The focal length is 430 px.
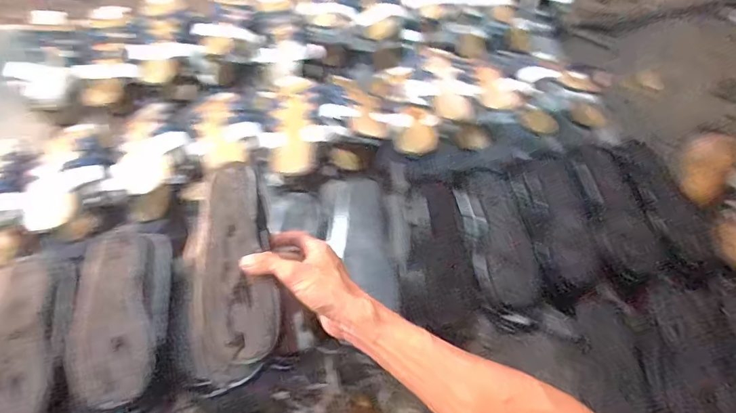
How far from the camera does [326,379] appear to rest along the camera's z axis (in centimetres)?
59.2

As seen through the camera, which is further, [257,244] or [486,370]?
[257,244]

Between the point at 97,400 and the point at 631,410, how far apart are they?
694 mm

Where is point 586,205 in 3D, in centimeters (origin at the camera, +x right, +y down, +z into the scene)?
(36.5, -0.2, 72.3)

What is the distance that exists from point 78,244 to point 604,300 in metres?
0.779

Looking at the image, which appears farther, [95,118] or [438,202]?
[95,118]

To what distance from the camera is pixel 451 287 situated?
25.74 inches

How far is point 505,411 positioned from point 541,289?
13.31 inches

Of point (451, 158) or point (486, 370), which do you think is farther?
point (451, 158)

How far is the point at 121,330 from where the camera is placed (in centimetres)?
54.8

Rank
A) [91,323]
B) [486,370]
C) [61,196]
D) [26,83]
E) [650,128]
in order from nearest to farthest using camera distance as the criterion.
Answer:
[486,370] < [91,323] < [61,196] < [26,83] < [650,128]

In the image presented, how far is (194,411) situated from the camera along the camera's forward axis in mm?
571

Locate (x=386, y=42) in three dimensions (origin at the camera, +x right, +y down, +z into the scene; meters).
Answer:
(0.041, -0.363, 0.959)

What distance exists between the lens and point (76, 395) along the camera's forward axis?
50.8 cm

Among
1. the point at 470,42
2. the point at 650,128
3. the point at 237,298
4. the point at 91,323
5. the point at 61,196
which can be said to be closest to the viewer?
the point at 237,298

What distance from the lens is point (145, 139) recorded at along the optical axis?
0.689m

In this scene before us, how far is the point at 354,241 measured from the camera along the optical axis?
2.150 ft

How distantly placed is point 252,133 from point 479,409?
521mm

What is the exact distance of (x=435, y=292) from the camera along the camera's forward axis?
2.131 ft

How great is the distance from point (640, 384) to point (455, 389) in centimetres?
38.1

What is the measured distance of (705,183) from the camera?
871mm

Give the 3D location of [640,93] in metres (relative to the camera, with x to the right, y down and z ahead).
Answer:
(0.626, -0.260, 0.992)

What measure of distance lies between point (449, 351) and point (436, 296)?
0.252 m
